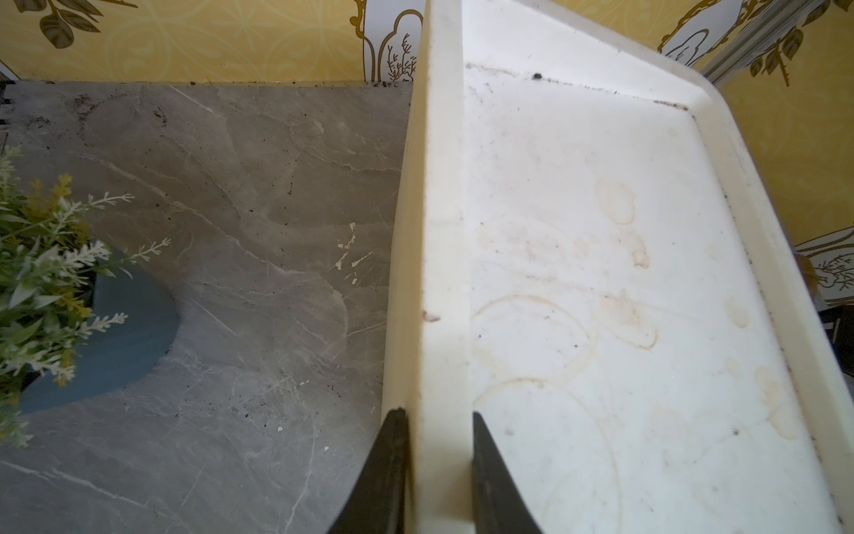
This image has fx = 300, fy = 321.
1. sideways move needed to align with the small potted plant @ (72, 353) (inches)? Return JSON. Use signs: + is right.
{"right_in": -8.3}
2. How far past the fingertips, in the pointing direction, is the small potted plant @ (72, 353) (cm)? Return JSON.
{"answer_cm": 7.2}
